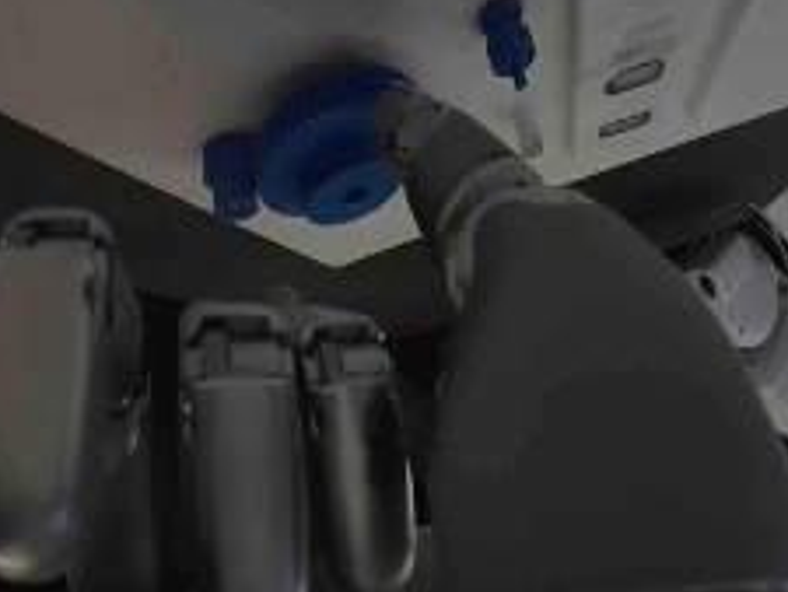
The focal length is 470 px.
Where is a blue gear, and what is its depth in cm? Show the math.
Location: (316, 162)
Edge pixels: (329, 75), (329, 222)
Size in pixels = 222 − 75 = 147 px
Physical size ≈ 4.9 cm
Distance = focal length × physical size ÷ size in pixels = 470 × 4.9 ÷ 147 = 15.7 cm
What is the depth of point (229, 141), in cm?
15.1
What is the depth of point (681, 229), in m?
0.508
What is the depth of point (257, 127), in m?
0.153
